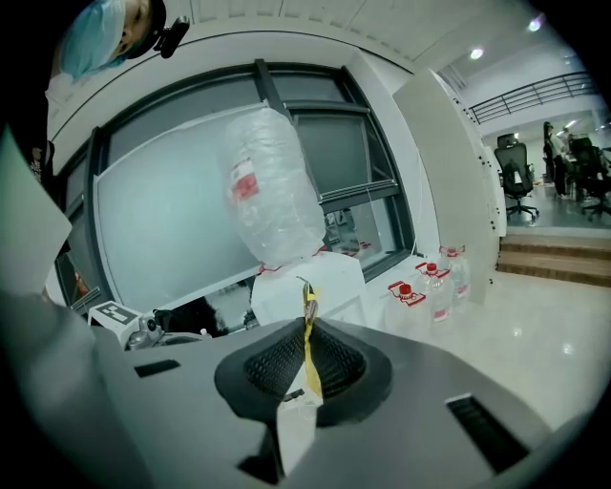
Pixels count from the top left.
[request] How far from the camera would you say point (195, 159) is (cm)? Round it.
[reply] Looks like 78 centimeters.
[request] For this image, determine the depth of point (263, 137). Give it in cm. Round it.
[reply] I'd estimate 32 centimeters.
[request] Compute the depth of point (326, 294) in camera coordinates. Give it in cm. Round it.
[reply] Point (326, 294) sits about 36 centimeters away.
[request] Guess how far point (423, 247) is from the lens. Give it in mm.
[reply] Approximately 1203 millimeters.
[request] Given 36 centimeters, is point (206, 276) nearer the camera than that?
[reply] no
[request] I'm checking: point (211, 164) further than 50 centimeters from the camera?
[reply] yes
